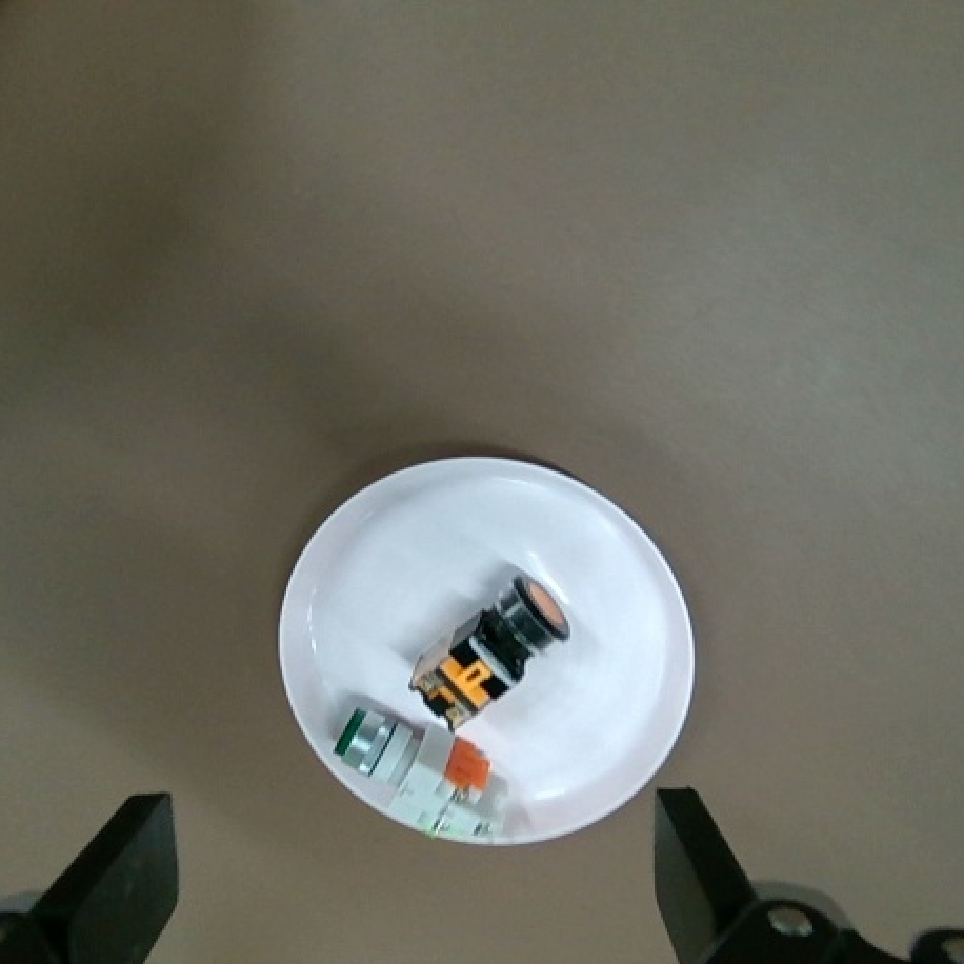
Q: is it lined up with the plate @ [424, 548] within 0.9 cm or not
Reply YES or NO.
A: NO
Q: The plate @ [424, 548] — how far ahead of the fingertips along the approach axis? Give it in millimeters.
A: 201
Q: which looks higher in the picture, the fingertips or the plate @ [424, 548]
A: the plate @ [424, 548]
